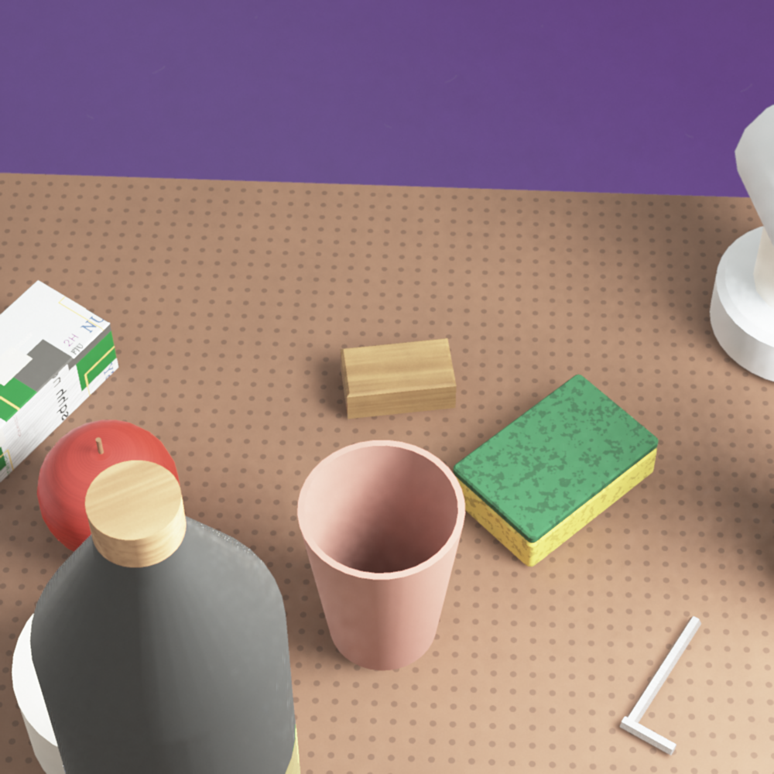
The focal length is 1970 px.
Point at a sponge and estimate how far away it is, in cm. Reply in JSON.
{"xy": [555, 469], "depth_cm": 96.5}
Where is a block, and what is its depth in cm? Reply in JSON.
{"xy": [398, 378], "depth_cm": 100.8}
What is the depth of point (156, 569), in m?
0.621
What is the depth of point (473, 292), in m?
1.071
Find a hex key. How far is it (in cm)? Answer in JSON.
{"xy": [654, 688], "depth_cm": 91.7}
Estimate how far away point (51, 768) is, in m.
0.883
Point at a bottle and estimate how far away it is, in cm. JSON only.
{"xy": [163, 642], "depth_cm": 63.5}
